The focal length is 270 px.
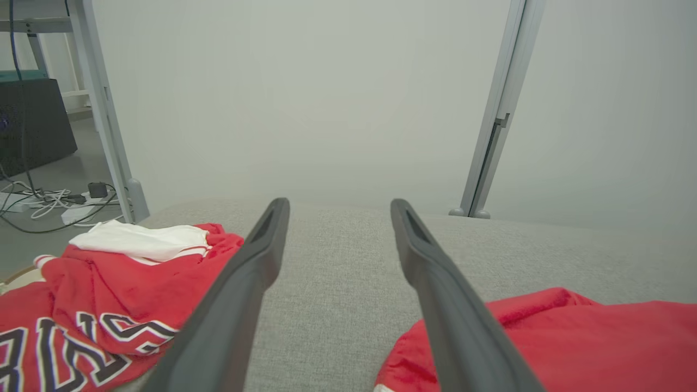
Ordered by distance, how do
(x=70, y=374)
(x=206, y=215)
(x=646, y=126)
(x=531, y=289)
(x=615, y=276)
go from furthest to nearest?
1. (x=646, y=126)
2. (x=206, y=215)
3. (x=615, y=276)
4. (x=531, y=289)
5. (x=70, y=374)

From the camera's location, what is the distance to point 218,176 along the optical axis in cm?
75.9

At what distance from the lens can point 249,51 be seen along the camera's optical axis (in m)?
0.614

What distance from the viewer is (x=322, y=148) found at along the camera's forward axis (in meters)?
0.696

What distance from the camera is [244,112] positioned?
2.213 feet

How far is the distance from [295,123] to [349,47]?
22.0 centimetres

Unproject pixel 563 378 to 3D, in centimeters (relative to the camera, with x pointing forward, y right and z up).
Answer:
(16.7, 14.1, -12.4)

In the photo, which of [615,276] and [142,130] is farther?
[142,130]

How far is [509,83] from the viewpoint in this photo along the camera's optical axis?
597 millimetres

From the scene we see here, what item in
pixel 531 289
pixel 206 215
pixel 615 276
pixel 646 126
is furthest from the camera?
pixel 646 126

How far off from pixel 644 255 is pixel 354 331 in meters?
0.434

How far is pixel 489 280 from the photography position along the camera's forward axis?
0.291 m

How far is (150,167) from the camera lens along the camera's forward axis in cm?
76.8

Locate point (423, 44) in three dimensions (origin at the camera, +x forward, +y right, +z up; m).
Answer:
(0.577, 0.165, 0.321)

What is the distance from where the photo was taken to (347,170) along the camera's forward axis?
28.11 inches

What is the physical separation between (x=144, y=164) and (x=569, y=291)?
0.979 meters

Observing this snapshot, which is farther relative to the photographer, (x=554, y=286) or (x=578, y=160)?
(x=578, y=160)

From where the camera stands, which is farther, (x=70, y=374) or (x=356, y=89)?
(x=356, y=89)

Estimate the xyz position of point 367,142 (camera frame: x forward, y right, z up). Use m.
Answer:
(0.678, 0.049, 0.122)

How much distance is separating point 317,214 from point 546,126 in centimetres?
58.8

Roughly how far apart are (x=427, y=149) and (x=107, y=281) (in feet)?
2.084

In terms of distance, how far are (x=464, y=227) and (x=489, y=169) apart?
0.347m

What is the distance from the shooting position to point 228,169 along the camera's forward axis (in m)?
0.746
